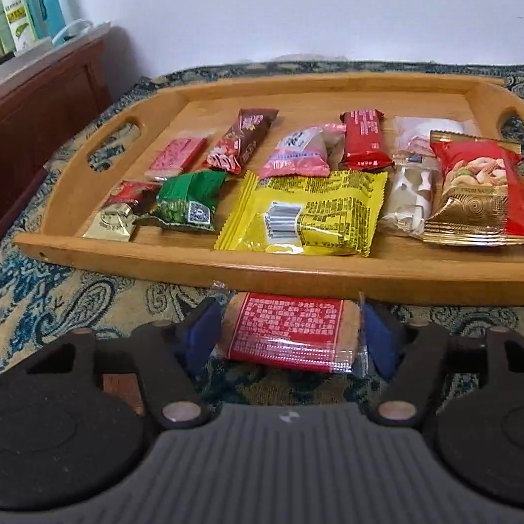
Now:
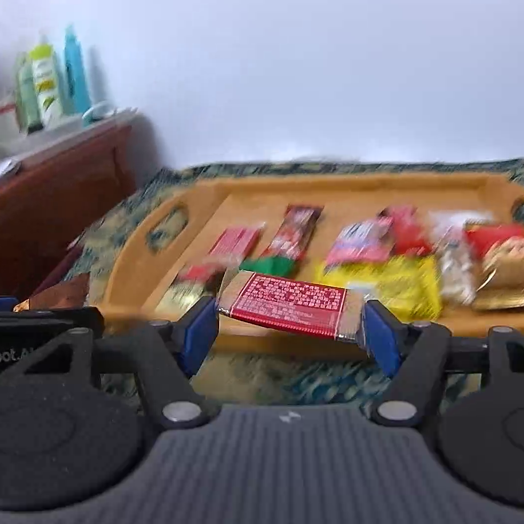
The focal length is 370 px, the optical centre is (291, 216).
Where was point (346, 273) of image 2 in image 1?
[276, 189]
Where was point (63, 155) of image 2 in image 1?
[30, 81]
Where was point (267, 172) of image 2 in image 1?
[240, 74]
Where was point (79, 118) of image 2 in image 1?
[50, 40]
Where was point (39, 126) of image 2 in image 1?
[10, 55]
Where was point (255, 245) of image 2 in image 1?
[196, 157]
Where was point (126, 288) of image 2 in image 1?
[62, 216]
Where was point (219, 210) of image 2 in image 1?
[175, 119]
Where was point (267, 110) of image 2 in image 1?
[244, 9]
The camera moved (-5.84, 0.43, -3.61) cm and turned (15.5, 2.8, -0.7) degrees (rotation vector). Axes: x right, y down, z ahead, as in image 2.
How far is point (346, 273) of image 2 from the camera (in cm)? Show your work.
In image 1: (276, 189)
Lens distortion: small
Corrected for the turn = (276, 189) rotated by (-15.5, -2.8, 0.7) degrees = (257, 290)
Shift in x = 257 - 346 = -89 px
Pixels from centre = 257 - 291 = -34 px
Depth = (focal length * move right - pixels from centre * move ahead) / shift = (370 * (-5.84) - (-34) * (-3.61)) / (-89) = (-2160.8 - 122.74) / (-89) = -2283.54 / (-89) = 25.7 cm
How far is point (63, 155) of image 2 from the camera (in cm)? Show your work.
In image 1: (30, 81)
Lens distortion: too large to triangulate
Estimated depth: about 44.9 cm
